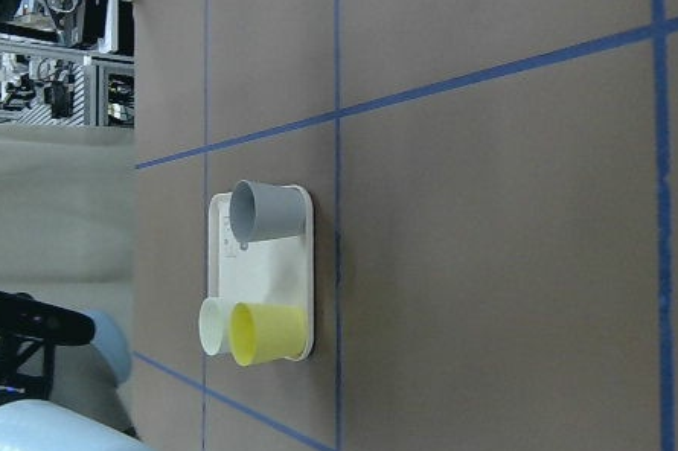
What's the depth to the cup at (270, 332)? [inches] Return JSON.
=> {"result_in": 32.4}
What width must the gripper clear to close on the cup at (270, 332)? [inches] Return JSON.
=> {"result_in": 2.6}
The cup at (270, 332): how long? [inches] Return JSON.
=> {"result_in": 3.7}
